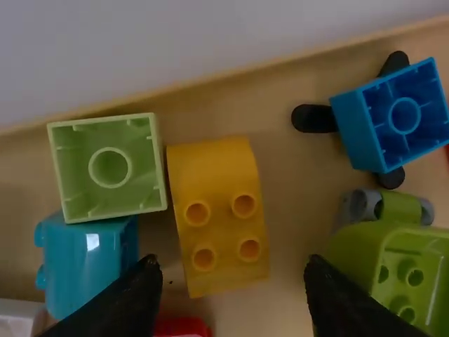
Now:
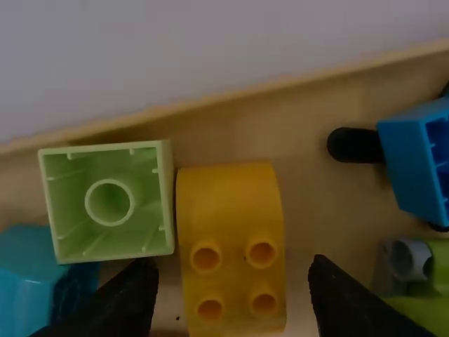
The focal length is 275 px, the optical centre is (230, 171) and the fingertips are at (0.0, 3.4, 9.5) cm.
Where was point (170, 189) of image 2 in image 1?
[162, 157]
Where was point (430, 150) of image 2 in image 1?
[368, 112]
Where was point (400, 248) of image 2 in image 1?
[359, 195]
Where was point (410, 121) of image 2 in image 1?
[351, 91]
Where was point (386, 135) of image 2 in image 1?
[337, 107]
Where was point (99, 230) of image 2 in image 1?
[101, 194]
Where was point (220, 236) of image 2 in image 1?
[208, 195]
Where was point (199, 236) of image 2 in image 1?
[190, 196]
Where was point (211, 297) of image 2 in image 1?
[204, 246]
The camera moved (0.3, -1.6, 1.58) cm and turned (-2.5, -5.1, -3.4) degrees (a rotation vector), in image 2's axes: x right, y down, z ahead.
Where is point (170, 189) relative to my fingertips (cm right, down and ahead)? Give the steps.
Same point in image 1: (162, 157)
Lens distortion: small
Without the rotation = (162, 157) rotated by (2.5, 5.1, 3.4) degrees = (189, 142)
Parallax in y = 142 - 189 = -47 px
Pixels from centre = 142 - 171 = -29 px
Depth = (focal length * move down - pixels from centre * move ahead) / parallax = (275 * (-1.6) - (-29) * 1.58) / (-47) = (-440 - (-45.82)) / (-47) = -394.18 / (-47) = 8.4 cm
Right of the camera = (x - centre x) * depth / focal length = (170 - 230) * 8.4 / 275 = -1.8 cm
Down from the camera = (y - centre y) * depth / focal length = (189 - 171) * 8.4 / 275 = 0.5 cm
Offset = (right, down, depth) - fingertips = (-1.8, 0.5, 8.4) - (0.0, 3.4, 9.5) = (-1.8, -2.9, -1.1) cm
If I closed now, would that point be between the fingertips? no
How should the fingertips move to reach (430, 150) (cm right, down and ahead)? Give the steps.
Same point in image 1: (368, 112)
Lens distortion: small
Without the rotation = (368, 112) rotated by (2.5, 5.1, 3.4) degrees = (406, 106)
Parallax in y = 106 - 150 = -44 px
Pixels from centre = 106 - 171 = -65 px
Depth = (focal length * move down - pixels from centre * move ahead) / parallax = (275 * (-1.6) - (-65) * 1.58) / (-44) = (-440 - (-102.7)) / (-44) = -337.3 / (-44) = 7.7 cm
Right of the camera = (x - centre x) * depth / focal length = (430 - 230) * 7.7 / 275 = 5.6 cm
Down from the camera = (y - centre y) * depth / focal length = (150 - 171) * 7.7 / 275 = -0.6 cm
Offset = (right, down, depth) - fingertips = (5.6, -0.6, 7.7) - (0.0, 3.4, 9.5) = (5.6, -4.0, -1.8) cm
If I closed now, would that point be between the fingertips? no
